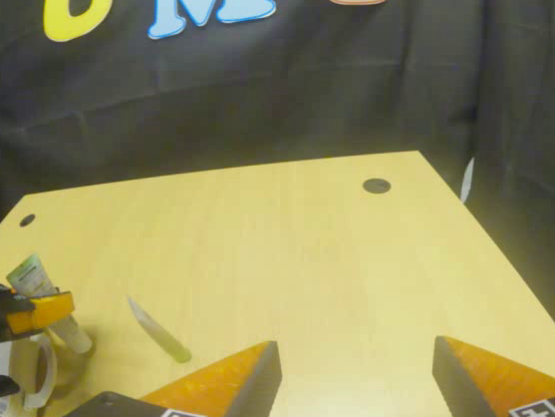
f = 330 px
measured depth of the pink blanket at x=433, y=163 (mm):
not visible
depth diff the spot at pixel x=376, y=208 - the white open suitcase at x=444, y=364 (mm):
white open suitcase not found
the spot at pixel x=472, y=90 distance from viewpoint (mm):
716
